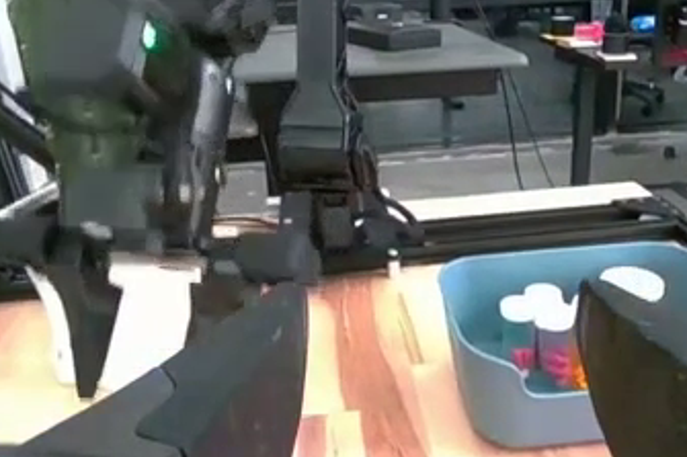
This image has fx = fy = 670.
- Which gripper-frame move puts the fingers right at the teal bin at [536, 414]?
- The fingertips will meet the teal bin at [536, 414] after a gripper-frame move of 7.9 centimetres right, 21.8 centimetres down and 24.2 centimetres forward.
